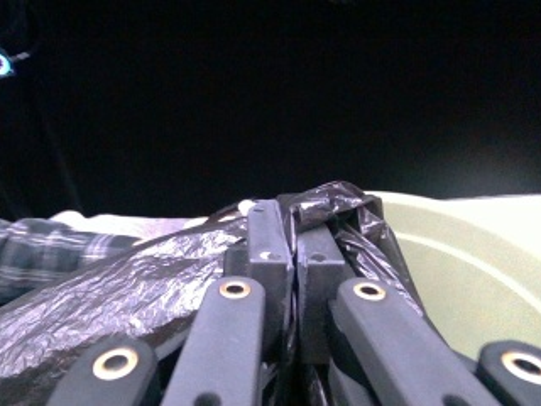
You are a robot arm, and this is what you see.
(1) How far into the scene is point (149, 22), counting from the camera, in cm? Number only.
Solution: 98.9
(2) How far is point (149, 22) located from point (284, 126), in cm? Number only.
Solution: 49.5
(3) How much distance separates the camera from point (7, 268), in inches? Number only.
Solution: 15.5
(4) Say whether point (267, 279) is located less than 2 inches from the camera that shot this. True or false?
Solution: false
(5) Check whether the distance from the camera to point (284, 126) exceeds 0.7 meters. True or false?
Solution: true
